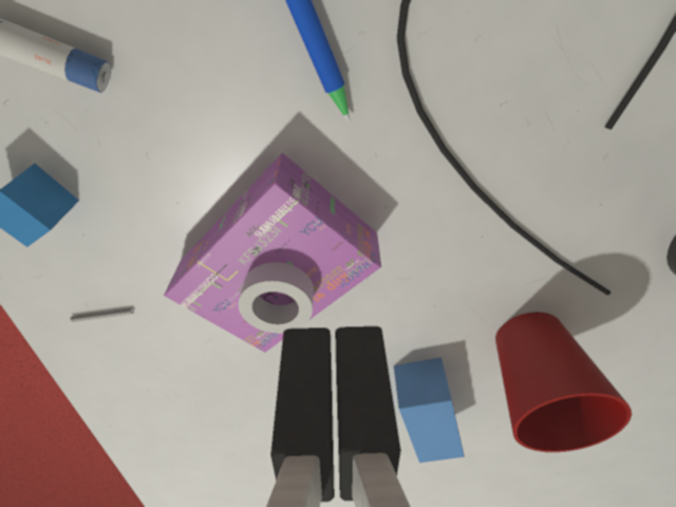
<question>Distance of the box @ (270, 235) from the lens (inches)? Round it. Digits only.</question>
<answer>10</answer>
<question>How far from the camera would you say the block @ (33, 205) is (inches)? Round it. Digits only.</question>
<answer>10</answer>
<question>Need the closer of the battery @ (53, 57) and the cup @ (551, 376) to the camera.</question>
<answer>battery</answer>
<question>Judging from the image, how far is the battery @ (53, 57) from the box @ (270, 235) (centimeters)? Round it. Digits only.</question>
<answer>15</answer>
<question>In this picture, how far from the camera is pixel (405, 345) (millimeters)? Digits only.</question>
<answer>395</answer>
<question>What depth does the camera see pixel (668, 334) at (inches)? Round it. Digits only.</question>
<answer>15</answer>
